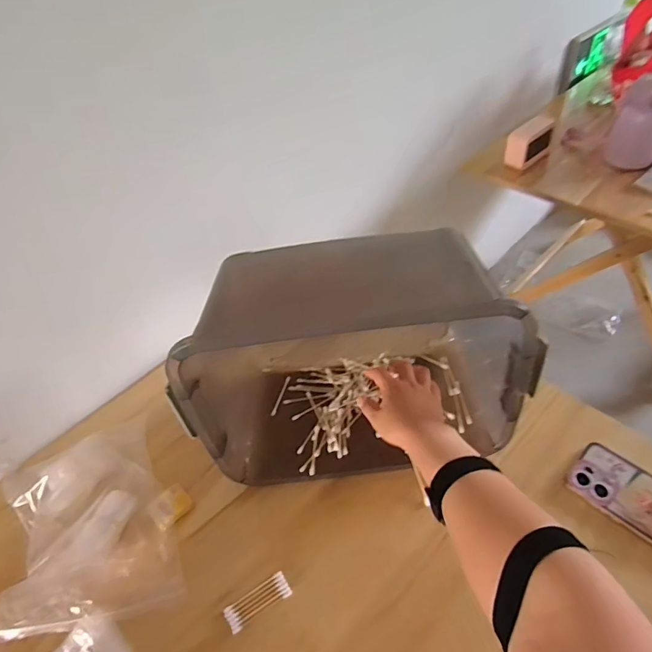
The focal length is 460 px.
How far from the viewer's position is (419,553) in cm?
49.4

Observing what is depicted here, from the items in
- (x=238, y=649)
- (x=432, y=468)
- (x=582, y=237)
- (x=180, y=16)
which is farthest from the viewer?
(x=582, y=237)

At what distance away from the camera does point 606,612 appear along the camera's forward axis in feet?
0.780

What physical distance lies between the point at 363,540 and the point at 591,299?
132.3cm

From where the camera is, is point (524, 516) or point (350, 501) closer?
point (524, 516)

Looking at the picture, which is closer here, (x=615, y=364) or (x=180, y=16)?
(x=180, y=16)

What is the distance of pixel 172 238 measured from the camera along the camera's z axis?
2.672 feet

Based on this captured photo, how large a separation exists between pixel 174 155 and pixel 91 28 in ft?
0.597

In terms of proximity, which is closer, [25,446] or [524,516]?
[524,516]

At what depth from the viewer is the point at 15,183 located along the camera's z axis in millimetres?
678

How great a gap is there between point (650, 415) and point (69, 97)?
166.8cm

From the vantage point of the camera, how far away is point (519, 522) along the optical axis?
30.7cm

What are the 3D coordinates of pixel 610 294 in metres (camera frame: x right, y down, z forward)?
(0.929, -0.100, 1.414)

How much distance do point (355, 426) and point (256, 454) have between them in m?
0.136

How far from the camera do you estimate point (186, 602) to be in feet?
1.640

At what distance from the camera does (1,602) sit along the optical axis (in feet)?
1.610

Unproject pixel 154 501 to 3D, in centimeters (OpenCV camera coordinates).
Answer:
(-21.4, 22.4, 57.9)

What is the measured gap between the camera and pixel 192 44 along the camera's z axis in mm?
772

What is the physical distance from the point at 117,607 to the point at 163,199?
0.600m

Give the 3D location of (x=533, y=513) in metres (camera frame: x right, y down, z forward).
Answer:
(0.159, 0.144, 0.323)

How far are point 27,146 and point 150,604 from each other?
2.030 ft

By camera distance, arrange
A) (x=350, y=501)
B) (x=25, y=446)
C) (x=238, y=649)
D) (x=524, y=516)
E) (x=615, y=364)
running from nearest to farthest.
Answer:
1. (x=524, y=516)
2. (x=238, y=649)
3. (x=350, y=501)
4. (x=25, y=446)
5. (x=615, y=364)

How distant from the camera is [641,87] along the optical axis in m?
0.945
